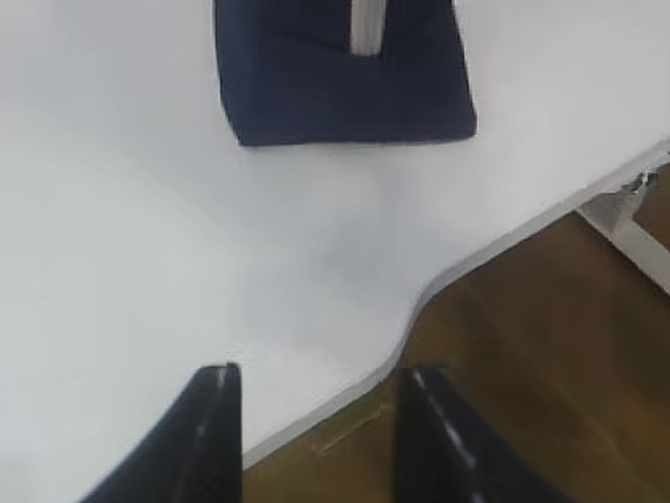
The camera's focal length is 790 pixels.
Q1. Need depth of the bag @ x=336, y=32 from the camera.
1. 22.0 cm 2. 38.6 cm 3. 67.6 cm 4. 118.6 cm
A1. 2.

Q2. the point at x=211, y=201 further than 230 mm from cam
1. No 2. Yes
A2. 2.

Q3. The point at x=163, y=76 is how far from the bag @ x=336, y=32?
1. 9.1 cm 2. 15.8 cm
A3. 2.

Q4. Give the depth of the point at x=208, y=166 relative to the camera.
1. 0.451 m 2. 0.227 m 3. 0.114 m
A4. 1.

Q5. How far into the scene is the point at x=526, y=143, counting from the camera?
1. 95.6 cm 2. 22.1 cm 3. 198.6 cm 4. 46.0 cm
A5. 4.

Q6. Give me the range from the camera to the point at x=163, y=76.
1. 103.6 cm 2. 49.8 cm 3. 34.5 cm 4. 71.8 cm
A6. 2.

